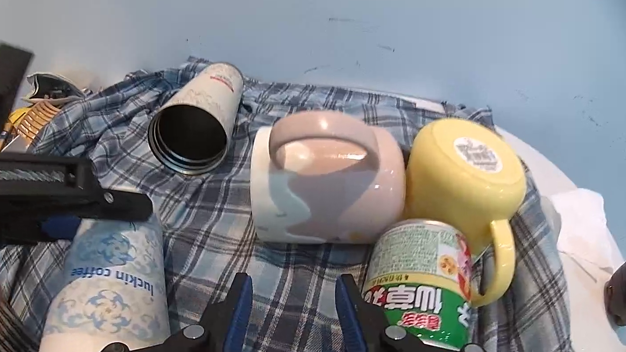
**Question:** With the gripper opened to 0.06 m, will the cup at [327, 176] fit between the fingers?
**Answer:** no

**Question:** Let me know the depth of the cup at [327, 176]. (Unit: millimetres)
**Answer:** 147 mm

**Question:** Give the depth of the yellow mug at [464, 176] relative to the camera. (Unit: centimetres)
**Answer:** 12.2 cm

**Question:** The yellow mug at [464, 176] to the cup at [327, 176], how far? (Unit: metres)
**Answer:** 0.076 m

